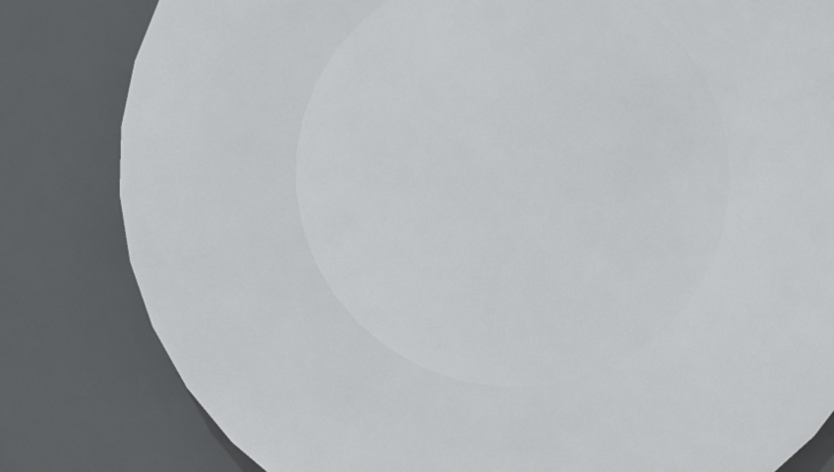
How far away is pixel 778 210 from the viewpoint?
379 millimetres

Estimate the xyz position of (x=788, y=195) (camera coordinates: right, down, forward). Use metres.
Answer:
(0.096, -0.011, 0.379)

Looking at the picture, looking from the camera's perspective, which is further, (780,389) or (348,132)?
(348,132)

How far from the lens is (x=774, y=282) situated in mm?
374

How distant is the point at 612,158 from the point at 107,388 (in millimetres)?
145

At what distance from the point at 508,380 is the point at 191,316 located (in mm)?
83

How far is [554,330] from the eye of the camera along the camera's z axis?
37.9cm

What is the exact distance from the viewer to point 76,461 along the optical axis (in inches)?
14.85

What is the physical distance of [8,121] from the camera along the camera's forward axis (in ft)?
1.29

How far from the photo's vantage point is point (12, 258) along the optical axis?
1.269 feet

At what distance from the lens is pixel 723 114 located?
0.39m

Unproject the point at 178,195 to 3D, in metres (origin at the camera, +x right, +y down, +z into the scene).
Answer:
(-0.061, -0.010, 0.373)

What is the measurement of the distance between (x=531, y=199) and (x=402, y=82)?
47 millimetres

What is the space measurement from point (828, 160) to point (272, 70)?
0.480ft

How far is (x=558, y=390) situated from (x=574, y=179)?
56 mm

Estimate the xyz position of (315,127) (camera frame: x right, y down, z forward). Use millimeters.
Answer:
(-27, -29, 388)

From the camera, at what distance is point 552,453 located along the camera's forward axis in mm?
366

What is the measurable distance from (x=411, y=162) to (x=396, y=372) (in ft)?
0.18

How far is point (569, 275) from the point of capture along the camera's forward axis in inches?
15.01
